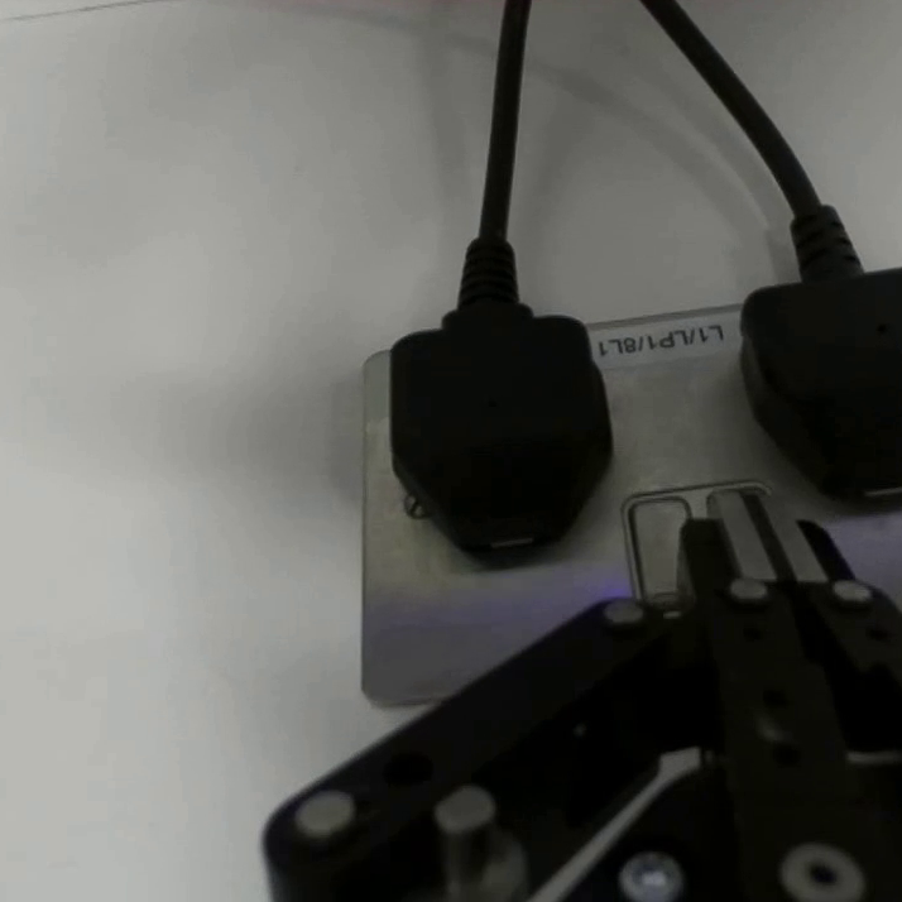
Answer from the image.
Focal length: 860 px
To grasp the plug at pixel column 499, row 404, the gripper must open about 5.1 cm.
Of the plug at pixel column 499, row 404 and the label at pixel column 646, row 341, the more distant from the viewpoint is the label.
